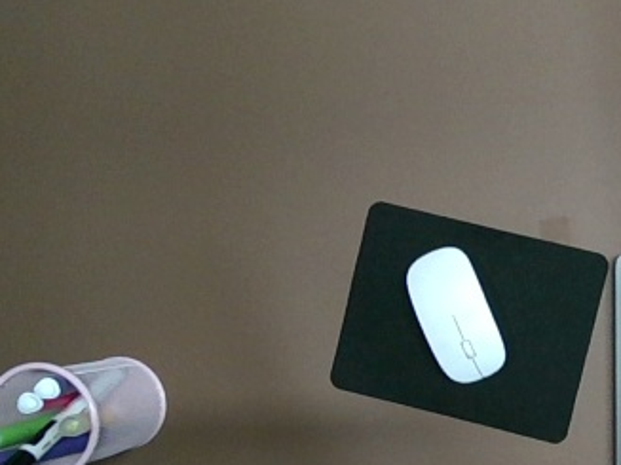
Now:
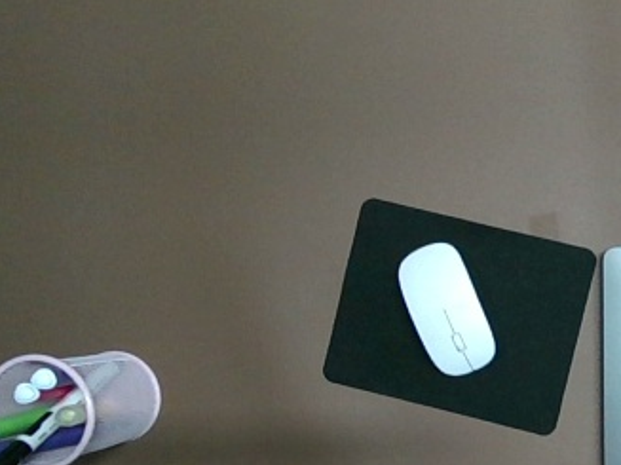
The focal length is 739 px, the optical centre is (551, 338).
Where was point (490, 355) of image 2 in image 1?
[501, 362]
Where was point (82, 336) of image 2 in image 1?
[84, 343]
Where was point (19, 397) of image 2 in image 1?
[23, 407]
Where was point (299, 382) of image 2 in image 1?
[305, 389]
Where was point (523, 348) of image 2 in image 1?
[534, 354]
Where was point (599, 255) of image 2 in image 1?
[611, 260]
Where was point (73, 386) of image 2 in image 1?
[76, 394]
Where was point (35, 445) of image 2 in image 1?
[38, 454]
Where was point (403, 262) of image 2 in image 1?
[411, 267]
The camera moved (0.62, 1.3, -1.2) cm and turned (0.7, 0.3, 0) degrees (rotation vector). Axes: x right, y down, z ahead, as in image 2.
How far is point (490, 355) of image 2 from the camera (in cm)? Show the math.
Match in image 1: (501, 362)
Lens distortion: small
Without the rotation = (501, 362) rotated by (-0.7, -0.3, 0) degrees = (497, 371)
Shift in y = 371 - 355 = 16 px
Pixels from centre = 371 - 338 = 33 px
Depth = (focal length × move down - pixels from centre × move ahead) / shift = (739 × 1.3 - 33 × (-1.2)) / 16 = (960.7 - (-39.6)) / 16 = 1000.3 / 16 = 62.5 cm
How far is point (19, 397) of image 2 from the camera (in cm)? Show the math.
Match in image 1: (23, 407)
Lens distortion: too large to triangulate
Depth ≈ 52.4 cm
